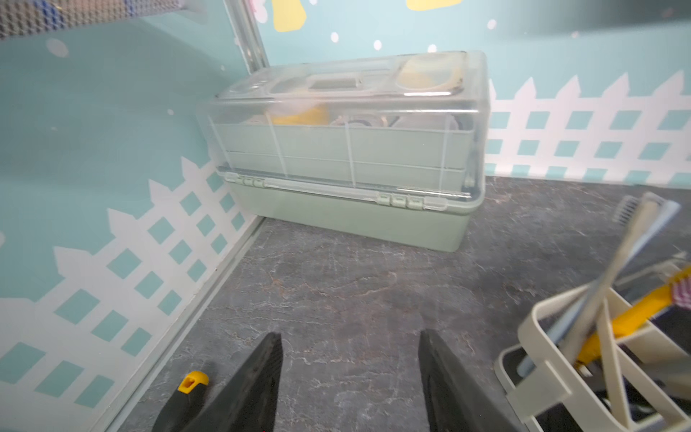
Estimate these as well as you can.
depth to the pale toothbrush seen at [617, 261] ... 16.8cm
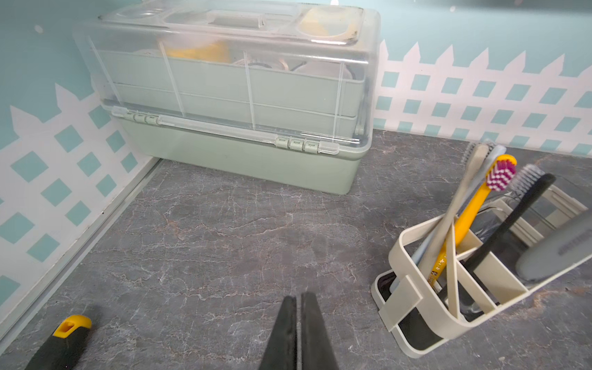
depth to the off-white toothbrush holder seen at [409, 232] ... 21.8cm
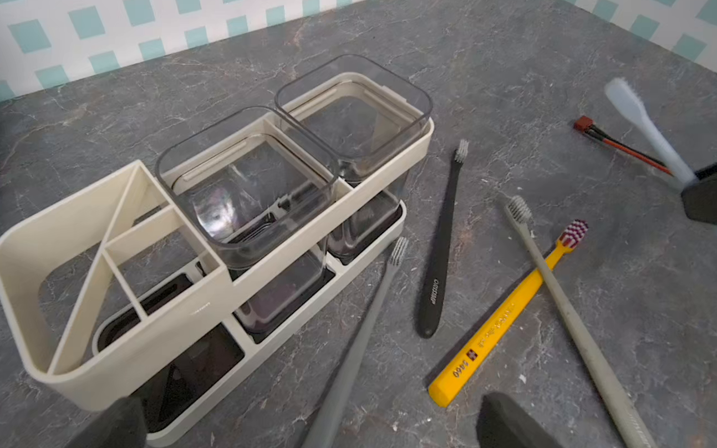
depth to the toothbrush holder seen at [117, 368] ... 12.5cm
